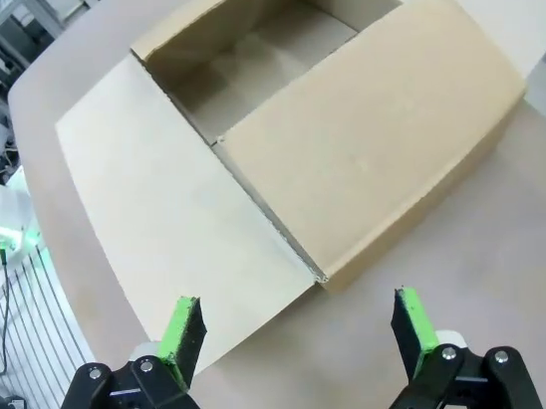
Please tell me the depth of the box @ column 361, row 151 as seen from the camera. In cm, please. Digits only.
24.4
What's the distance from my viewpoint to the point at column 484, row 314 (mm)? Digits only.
288
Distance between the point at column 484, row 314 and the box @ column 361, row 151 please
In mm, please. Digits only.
201
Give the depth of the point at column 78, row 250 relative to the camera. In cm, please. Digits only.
42.9
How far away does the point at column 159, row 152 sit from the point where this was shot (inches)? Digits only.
12.5
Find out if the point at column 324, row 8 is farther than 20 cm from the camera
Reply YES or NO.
YES
